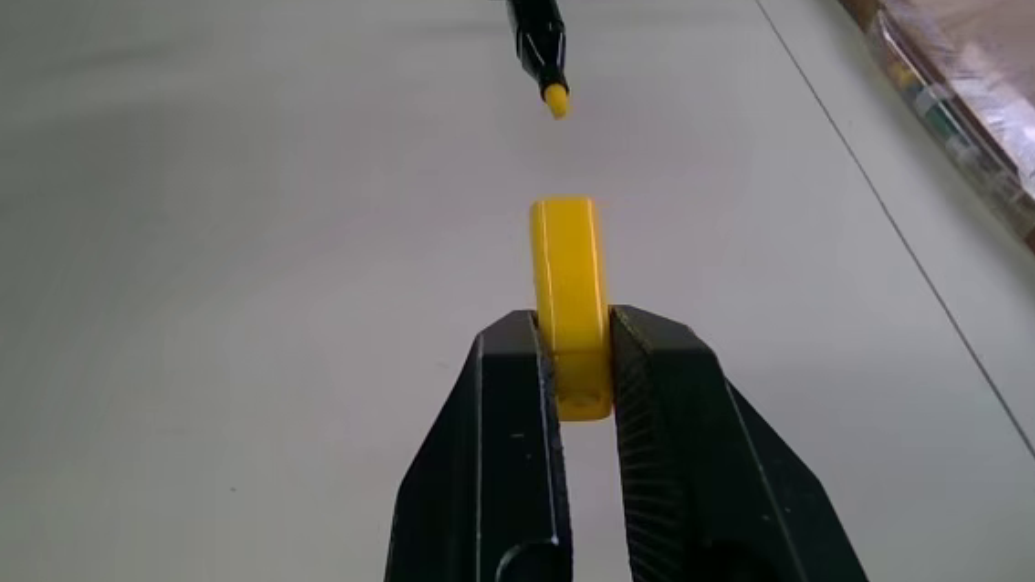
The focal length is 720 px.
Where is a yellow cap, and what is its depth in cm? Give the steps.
Position in the image: (568, 287)
Endpoints: (562, 197), (583, 420)
Apparent size = √((583 − 562)² + (420 − 197)²) = 224 px
True size ≈ 3.2 cm
Distance from the camera = focal length × true size ÷ apparent size = 720 × 3.2 ÷ 224 = 10.3 cm
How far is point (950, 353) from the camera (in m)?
0.274
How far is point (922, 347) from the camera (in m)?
0.273
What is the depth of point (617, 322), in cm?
9.3
